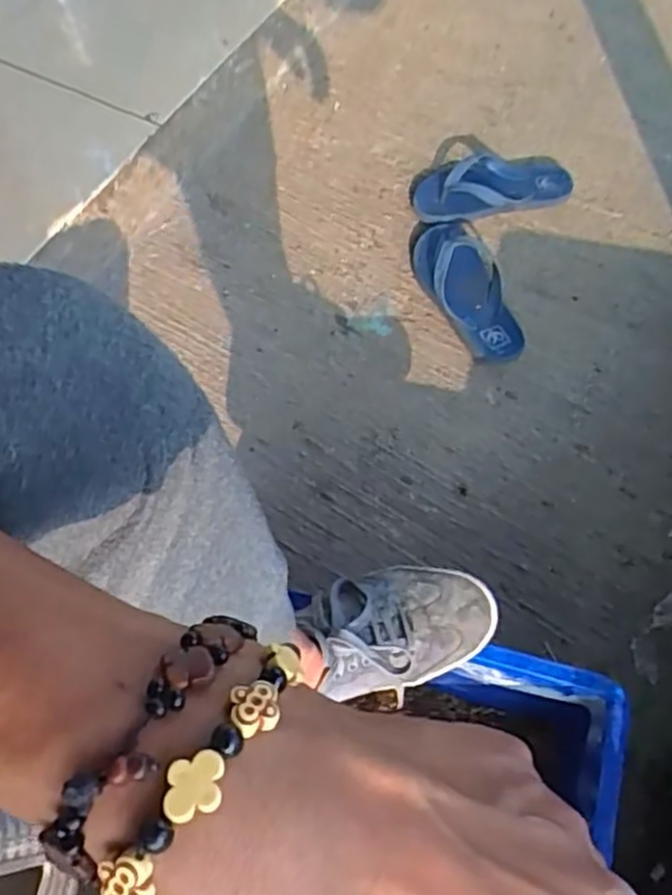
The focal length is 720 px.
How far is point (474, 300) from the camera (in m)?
1.030
